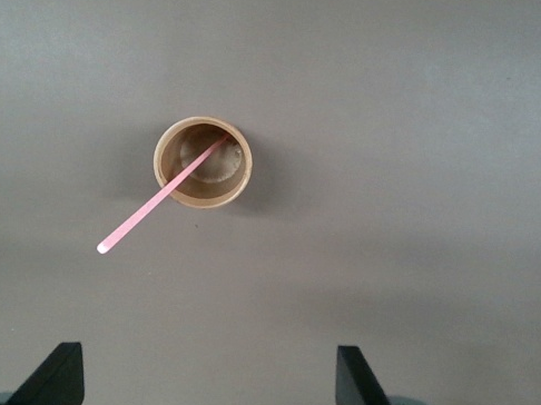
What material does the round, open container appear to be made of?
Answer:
Wood or bamboo
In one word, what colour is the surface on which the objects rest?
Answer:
Grey
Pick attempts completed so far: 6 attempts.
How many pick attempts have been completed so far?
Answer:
6 attempts
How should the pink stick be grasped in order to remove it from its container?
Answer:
By its protruding end
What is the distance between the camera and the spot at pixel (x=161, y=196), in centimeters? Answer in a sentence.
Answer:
The scene depth at the spot at pixel (x=161, y=196) is 32.7 centimetres.
